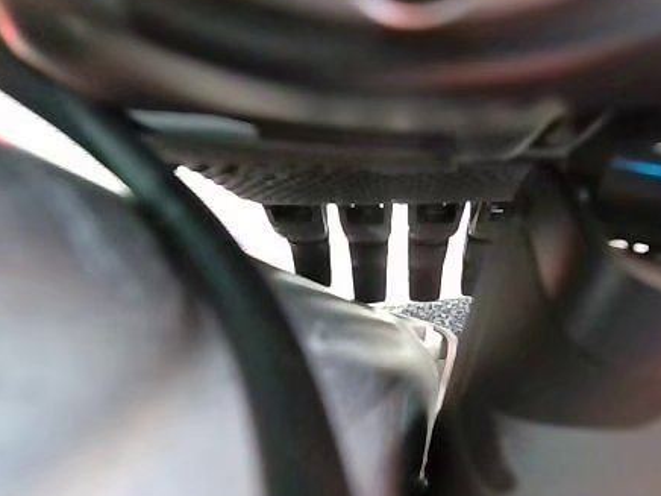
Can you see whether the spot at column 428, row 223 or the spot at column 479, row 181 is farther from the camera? The spot at column 428, row 223
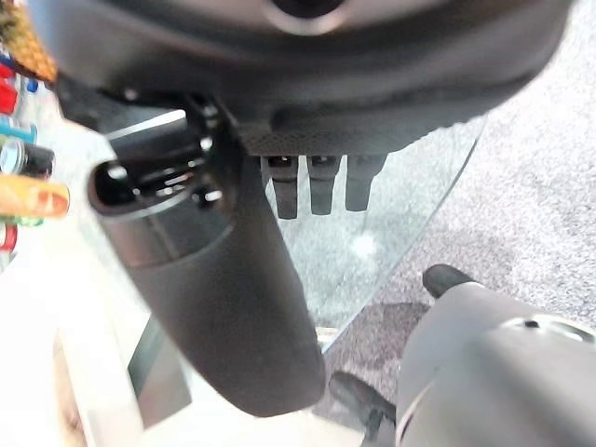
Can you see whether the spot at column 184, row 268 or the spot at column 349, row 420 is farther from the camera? The spot at column 349, row 420
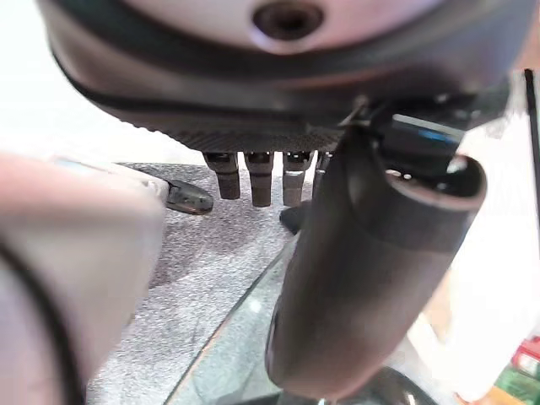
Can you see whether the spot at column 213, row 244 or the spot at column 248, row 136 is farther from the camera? The spot at column 213, row 244
